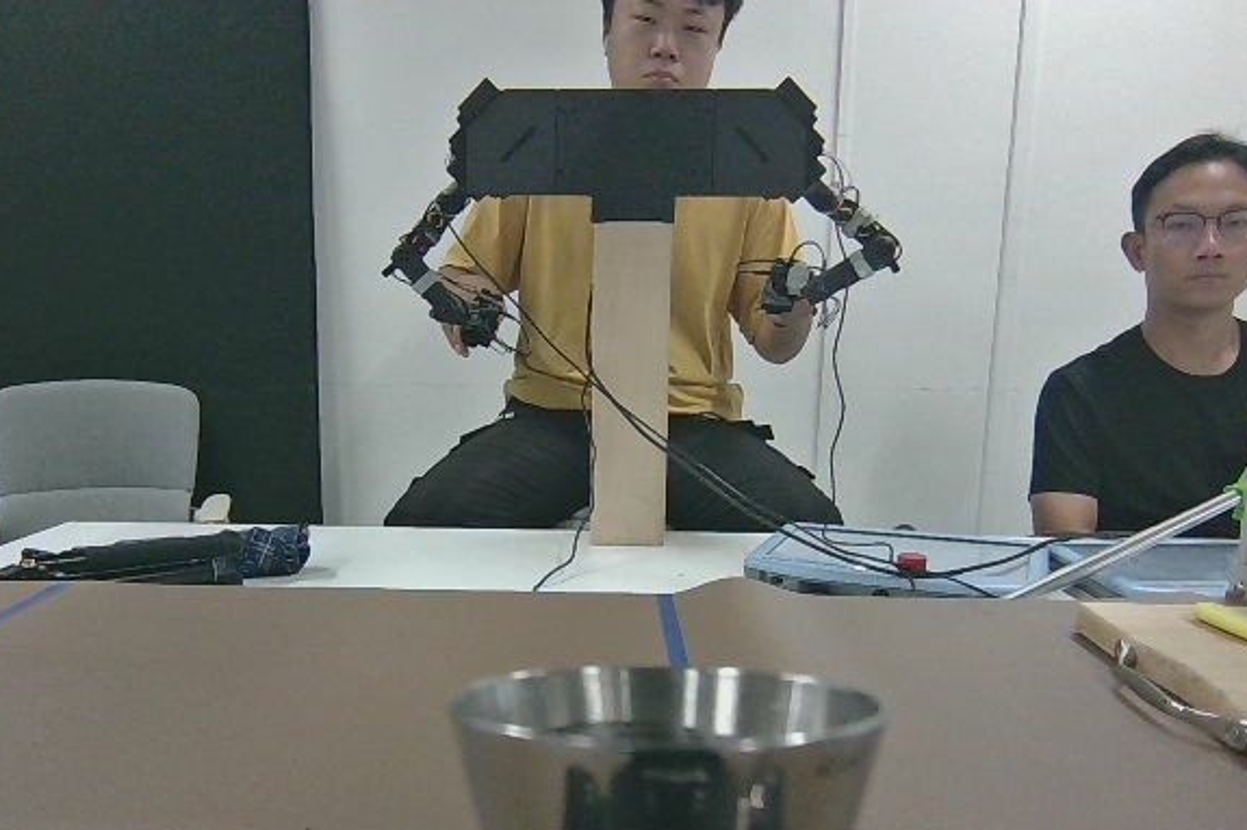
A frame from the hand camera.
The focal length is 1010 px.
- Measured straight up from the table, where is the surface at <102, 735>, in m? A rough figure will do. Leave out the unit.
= 0.00
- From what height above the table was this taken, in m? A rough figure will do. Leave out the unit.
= 0.18
